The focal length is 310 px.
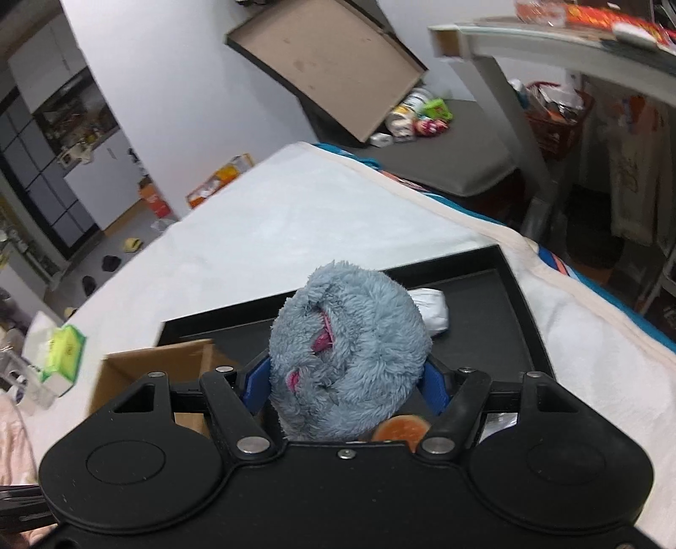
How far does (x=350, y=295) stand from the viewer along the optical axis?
0.116 m

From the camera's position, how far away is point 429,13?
61.8 centimetres

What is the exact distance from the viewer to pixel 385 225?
16.12 inches

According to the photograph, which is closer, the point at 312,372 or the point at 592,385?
the point at 312,372

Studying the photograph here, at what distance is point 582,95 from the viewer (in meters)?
0.417

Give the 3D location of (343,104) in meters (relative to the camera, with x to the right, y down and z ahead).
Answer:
(-0.006, -0.393, 0.635)

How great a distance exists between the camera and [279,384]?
11.3cm

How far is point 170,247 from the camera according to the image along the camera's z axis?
594mm

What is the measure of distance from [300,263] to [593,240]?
579mm

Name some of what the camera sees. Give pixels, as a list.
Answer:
- dark cabinet (46, 169)

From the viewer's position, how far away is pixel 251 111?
1.415m

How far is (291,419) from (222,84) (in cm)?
164.1

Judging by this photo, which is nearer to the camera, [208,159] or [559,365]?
[559,365]

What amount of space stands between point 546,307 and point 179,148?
5.270 feet

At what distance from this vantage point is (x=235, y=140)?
1445 millimetres

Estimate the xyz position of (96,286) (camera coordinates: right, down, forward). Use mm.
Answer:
(-1723, 55, 1670)

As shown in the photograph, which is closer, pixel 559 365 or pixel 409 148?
pixel 559 365

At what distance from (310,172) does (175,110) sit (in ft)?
3.758
